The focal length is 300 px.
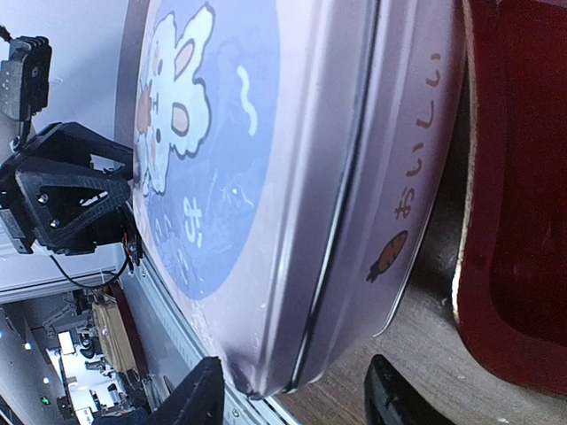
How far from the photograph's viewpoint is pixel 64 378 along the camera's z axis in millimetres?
2403

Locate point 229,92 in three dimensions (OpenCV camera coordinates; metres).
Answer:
(-0.017, -0.033, 0.079)

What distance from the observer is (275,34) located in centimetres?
6.1

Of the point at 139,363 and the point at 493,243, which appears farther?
the point at 139,363

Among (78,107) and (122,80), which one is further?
(78,107)

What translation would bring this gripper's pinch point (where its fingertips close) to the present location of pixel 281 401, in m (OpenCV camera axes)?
(-0.007, 0.097, 0.113)

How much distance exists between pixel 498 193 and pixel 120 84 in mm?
622

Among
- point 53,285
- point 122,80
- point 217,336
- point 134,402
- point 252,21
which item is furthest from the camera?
point 134,402

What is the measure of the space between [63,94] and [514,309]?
752 millimetres

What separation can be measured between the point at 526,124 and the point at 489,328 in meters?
0.069

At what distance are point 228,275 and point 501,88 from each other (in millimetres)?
108

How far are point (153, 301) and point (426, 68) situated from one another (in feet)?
1.585

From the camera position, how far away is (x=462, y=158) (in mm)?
93

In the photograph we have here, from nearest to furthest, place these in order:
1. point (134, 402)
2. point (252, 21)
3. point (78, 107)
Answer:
point (252, 21) < point (78, 107) < point (134, 402)

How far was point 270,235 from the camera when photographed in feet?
0.229

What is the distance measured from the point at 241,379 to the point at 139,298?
1.766 feet

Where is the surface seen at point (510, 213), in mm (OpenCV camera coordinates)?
(74, 1, 81)

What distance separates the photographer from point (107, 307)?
2.172 feet

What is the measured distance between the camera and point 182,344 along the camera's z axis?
1.156 feet

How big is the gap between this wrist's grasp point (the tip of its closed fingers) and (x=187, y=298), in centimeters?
5.9

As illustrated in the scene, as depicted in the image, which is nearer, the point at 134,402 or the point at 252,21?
the point at 252,21

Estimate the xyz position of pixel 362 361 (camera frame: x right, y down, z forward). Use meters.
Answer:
(0.039, 0.078, 0.139)

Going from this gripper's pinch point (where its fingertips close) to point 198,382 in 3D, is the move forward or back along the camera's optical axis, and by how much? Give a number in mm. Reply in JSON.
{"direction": "back", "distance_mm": 18}

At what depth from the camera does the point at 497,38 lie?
0.072 m

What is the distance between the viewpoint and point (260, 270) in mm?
74

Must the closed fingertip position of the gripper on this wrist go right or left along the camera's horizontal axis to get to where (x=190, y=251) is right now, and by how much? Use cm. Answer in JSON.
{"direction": "left", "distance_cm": 3.9}

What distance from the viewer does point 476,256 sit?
0.288 feet
